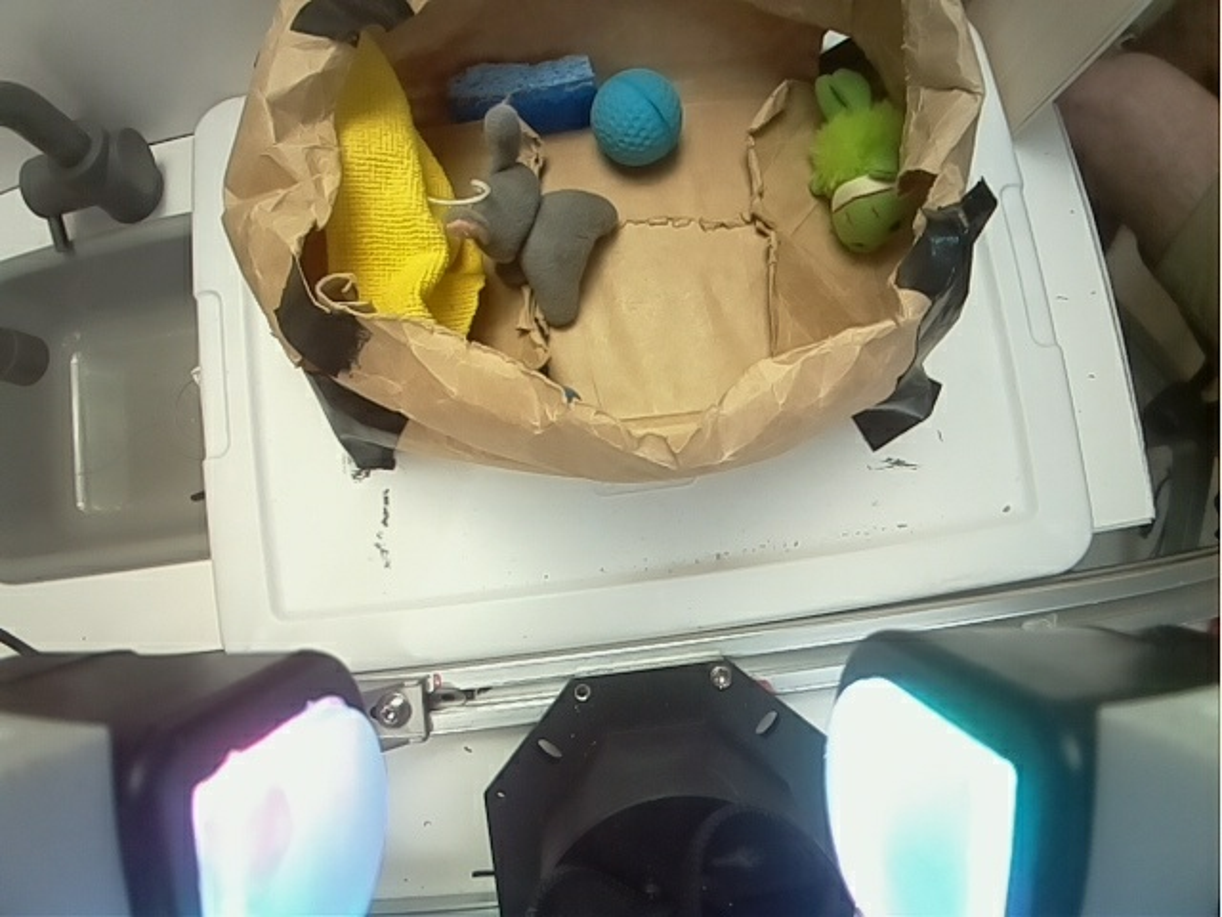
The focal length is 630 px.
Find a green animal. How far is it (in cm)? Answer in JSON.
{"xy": [860, 157], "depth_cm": 26.6}
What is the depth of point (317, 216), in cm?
19.3
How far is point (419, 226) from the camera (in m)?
0.227
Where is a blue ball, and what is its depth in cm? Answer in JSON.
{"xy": [634, 115], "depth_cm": 26.8}
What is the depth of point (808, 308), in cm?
29.0
